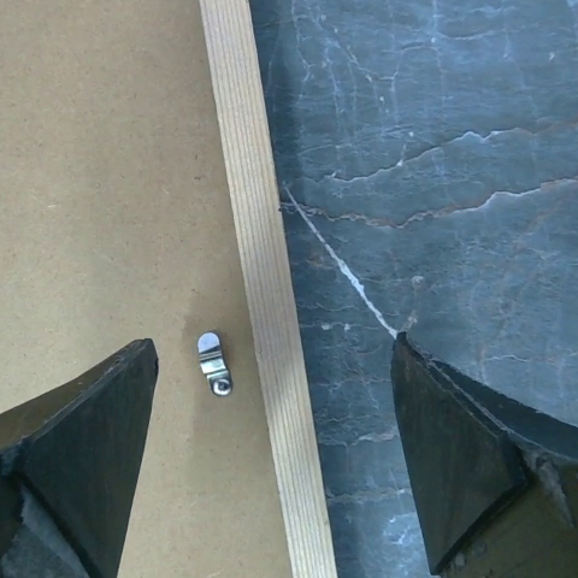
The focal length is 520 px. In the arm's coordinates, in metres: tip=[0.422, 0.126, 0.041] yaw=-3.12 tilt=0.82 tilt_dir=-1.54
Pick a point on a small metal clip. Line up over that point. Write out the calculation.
Small metal clip: at (211, 352)
Going straight down, the gripper lands at: (273, 338)
Offset right in the image ≈ -0.022 m
Offset up in the image ≈ -0.006 m
Image right, in the arm's axes = (cos(yaw), sin(yaw)) = (cos(-3.12), sin(-3.12)) = (-1.000, -0.022)
Image up, in the arm's axes = (-sin(yaw), cos(yaw)) = (0.022, -1.000)
Move = offset right × image right + offset up × image up = -0.022 × (-1.000, -0.022) + (-0.006) × (0.022, -1.000) = (0.022, 0.006) m
Target = tip + move = (0.422, 0.126) + (0.022, 0.006) = (0.444, 0.132) m
Distance to move = √(0.022² + 0.006²) = 0.023 m
Lined up to begin with (within 0.02 m)? 0.023 ≥ 0.02, so no
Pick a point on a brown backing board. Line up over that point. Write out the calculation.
Brown backing board: at (1, 219)
Going straight down, the gripper lands at: (273, 338)
Offset right in the image ≈ -0.094 m
Offset up in the image ≈ 0.039 m
Image right, in the arm's axes = (cos(yaw), sin(yaw)) = (cos(-3.12), sin(-3.12)) = (-1.000, -0.022)
Image up, in the arm's axes = (-sin(yaw), cos(yaw)) = (0.022, -1.000)
Move = offset right × image right + offset up × image up = -0.094 × (-1.000, -0.022) + 0.039 × (0.022, -1.000) = (0.095, -0.037) m
Target = tip + move = (0.422, 0.126) + (0.095, -0.037) = (0.517, 0.089) m
Distance to move = √(0.095² + (-0.037)²) = 0.102 m
Lined up to begin with (within 0.02 m)? 0.102 ≥ 0.02, so no
